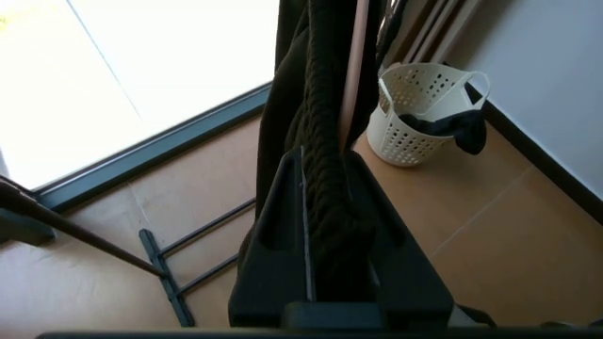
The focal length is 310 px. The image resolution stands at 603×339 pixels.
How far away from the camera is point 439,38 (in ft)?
4.481

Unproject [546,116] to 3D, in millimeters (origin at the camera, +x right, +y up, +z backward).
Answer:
(1099, 238, -1339)

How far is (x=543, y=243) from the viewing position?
129.3cm

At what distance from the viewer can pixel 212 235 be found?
3.751 ft

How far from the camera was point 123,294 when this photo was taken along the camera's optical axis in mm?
1024

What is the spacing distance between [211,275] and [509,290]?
114.8cm

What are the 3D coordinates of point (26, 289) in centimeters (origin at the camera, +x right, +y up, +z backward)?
(-89.7, -39.5, -99.5)

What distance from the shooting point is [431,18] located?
1.305m

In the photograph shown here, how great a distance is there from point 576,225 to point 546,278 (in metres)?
0.323

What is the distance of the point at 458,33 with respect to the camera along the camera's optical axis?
4.280ft

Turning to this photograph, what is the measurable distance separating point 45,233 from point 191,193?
1.654ft

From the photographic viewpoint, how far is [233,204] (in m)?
1.204

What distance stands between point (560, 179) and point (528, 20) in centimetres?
71.8

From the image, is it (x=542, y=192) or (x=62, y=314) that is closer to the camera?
(x=62, y=314)

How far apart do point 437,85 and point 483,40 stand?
0.364 m

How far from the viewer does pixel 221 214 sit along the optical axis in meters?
1.183

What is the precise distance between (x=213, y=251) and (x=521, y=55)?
154.0cm

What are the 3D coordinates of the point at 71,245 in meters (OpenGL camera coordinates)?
(-0.807, -0.268, -1.069)

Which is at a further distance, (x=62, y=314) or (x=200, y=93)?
(x=200, y=93)

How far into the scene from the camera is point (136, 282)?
3.422 feet
